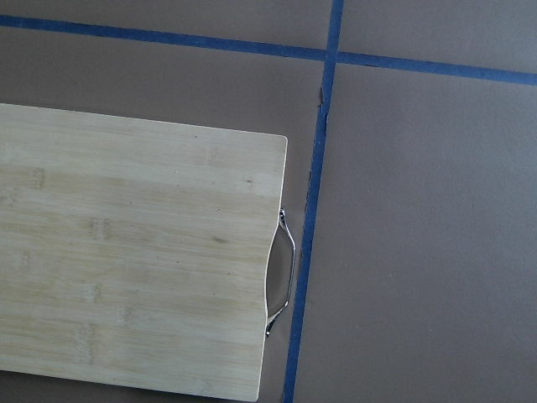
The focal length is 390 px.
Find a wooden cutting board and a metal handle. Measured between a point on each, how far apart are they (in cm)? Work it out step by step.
Wooden cutting board: at (138, 224), depth ≈ 35.1 cm
Metal handle: at (282, 224), depth ≈ 35.8 cm
Offset across the image ≈ 13.0 cm
Depth offset = 35.8 − 35.1 = 0.7 cm
Distance = √(offset across the image² + depth offset²) = √(13.0² + 0.7²) = 13.0 cm
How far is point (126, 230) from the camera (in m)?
0.351
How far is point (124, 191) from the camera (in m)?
0.350
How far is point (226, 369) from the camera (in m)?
0.356
